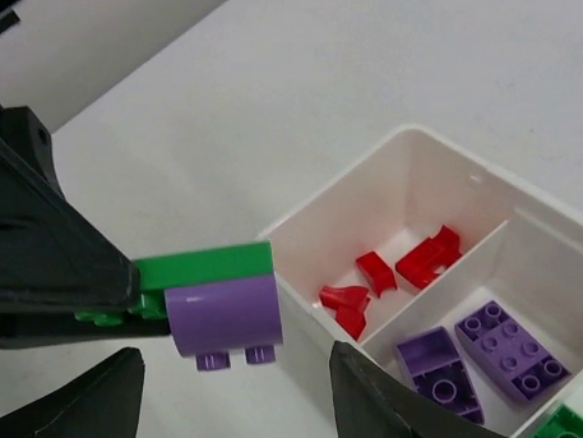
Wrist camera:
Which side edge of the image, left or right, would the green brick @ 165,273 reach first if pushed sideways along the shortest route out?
left

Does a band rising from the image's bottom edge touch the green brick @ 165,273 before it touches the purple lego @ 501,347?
no

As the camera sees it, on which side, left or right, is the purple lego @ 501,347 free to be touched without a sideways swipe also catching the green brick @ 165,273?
right

